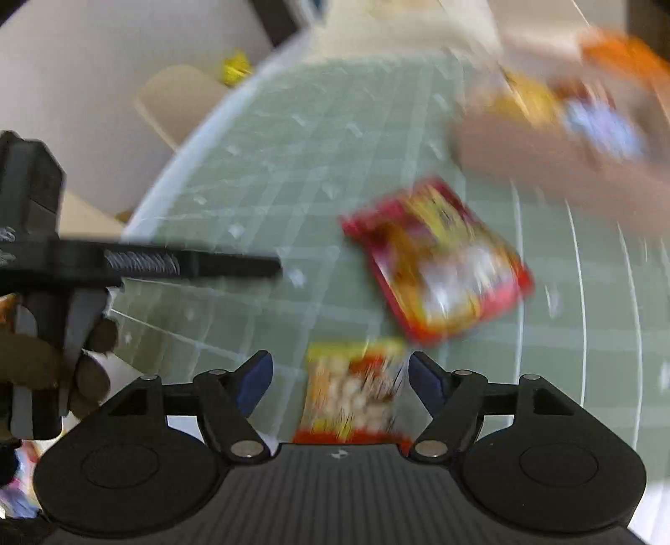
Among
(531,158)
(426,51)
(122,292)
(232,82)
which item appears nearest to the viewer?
(531,158)

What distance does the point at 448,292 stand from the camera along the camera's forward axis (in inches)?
7.19

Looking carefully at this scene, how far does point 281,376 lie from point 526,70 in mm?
417

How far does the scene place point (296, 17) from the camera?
277.9cm

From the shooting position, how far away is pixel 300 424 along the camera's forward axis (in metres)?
0.181

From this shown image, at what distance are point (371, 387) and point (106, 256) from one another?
15.6 cm

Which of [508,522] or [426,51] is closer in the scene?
[508,522]

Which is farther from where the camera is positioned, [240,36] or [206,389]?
[240,36]

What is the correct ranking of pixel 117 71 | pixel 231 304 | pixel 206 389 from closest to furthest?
pixel 206 389 → pixel 231 304 → pixel 117 71

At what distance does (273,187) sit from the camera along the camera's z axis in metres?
0.318

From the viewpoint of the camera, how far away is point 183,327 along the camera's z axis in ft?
0.858

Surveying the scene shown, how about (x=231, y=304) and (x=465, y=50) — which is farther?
(x=465, y=50)

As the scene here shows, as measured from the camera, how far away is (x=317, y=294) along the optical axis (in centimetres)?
23.1

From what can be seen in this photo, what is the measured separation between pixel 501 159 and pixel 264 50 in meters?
3.346

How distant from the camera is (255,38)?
232.1 cm

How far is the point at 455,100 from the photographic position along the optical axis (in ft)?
0.992

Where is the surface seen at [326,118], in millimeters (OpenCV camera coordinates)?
(-17, -211, 361)

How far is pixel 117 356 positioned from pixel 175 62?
239.8 centimetres

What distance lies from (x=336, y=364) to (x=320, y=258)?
3.60 inches

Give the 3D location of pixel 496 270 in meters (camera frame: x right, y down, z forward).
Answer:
(0.099, -0.008, 0.179)

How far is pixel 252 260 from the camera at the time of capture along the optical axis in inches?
7.10

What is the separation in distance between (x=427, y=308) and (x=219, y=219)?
24.8 cm

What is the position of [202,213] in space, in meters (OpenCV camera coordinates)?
(-0.165, -0.083, 0.343)
